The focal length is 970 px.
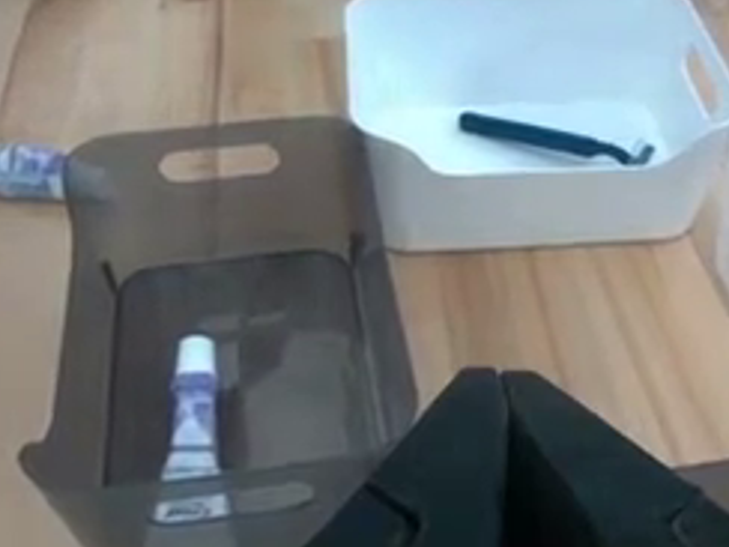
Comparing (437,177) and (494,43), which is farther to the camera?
(494,43)

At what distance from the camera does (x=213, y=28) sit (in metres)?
0.677

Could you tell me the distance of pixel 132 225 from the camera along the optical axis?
1.601 ft

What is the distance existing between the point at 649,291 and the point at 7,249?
34.1 cm

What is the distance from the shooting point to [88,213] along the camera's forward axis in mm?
466

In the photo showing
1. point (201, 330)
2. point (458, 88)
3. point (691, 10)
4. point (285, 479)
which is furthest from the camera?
point (458, 88)

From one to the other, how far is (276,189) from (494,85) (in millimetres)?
173

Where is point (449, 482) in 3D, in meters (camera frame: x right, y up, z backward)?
(0.007, -0.016, -0.075)

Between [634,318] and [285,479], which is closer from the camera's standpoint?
[285,479]

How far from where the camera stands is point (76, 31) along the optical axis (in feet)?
2.223

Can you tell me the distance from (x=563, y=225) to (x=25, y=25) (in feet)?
1.364

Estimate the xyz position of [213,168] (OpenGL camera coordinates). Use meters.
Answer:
(-0.073, 0.052, -0.479)

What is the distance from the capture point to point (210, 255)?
1.677ft

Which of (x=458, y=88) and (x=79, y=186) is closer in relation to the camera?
(x=79, y=186)

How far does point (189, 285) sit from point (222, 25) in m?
0.254

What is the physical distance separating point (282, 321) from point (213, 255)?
0.188 ft

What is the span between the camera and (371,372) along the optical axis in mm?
459

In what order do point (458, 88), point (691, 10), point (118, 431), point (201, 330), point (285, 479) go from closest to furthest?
point (285, 479), point (118, 431), point (201, 330), point (691, 10), point (458, 88)

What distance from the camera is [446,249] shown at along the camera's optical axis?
0.511 m

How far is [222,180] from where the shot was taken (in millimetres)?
484

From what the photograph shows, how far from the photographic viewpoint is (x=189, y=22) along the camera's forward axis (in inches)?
26.93

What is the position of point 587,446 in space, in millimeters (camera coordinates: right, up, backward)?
(19, -15, -82)

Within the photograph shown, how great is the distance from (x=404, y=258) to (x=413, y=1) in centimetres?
14.9
